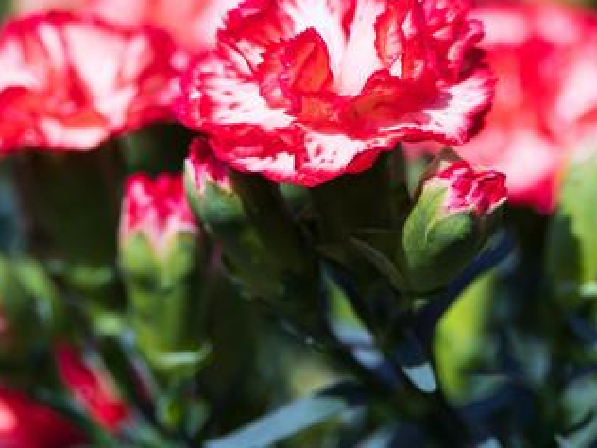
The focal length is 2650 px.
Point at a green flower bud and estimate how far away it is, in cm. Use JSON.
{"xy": [163, 273], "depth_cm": 39.9}
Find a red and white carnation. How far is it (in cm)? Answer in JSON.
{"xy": [339, 76], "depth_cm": 37.5}
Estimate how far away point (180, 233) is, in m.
0.40
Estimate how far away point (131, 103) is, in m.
0.41
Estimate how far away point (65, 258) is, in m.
0.42
